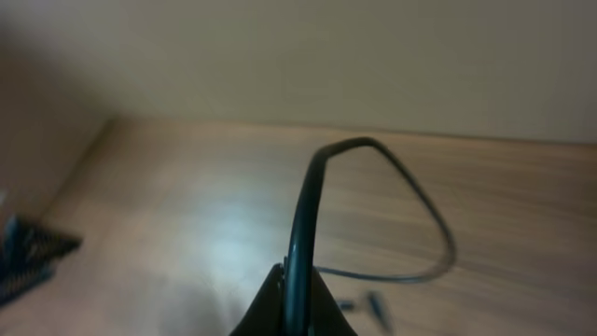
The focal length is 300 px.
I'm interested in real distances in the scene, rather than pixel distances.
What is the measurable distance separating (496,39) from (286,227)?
426 millimetres

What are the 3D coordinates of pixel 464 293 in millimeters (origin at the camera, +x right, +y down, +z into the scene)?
(241, 180, 429)

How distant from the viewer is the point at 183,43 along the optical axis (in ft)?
1.893

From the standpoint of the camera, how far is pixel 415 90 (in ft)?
1.605

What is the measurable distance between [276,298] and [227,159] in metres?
0.651

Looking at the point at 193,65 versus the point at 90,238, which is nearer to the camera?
the point at 193,65

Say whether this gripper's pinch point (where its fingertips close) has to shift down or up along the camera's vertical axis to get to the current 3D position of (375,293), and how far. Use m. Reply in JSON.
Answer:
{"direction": "down", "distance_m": 0.160}

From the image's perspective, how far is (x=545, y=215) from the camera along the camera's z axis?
446 mm

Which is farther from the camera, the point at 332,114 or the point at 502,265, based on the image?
the point at 332,114

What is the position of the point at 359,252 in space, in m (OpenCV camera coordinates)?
(0.107, 0.142, 0.503)

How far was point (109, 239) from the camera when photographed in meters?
0.689

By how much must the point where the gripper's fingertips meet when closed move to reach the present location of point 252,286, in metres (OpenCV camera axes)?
(-0.075, 0.174, 0.436)

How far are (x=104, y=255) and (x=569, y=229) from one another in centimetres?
85.9

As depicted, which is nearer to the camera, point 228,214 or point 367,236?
point 367,236

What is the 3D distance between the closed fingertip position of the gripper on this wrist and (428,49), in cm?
41.9

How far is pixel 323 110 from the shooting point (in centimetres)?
62.0

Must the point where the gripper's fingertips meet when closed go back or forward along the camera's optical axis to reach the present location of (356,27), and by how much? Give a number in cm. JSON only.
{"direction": "forward", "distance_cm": 32.8}

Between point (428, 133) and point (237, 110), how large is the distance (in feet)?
1.408

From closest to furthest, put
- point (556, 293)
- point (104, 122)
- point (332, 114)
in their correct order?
1. point (556, 293)
2. point (332, 114)
3. point (104, 122)

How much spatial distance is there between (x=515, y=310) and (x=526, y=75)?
0.315 meters

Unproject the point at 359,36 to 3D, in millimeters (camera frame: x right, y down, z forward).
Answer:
(93, -189, 436)

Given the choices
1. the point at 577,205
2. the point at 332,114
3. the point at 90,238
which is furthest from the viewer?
the point at 90,238

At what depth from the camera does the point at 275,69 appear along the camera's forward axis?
558mm

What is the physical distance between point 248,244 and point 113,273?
314 mm

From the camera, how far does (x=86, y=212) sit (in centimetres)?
75.9

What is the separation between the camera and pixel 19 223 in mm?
338

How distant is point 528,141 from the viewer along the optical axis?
0.506 meters
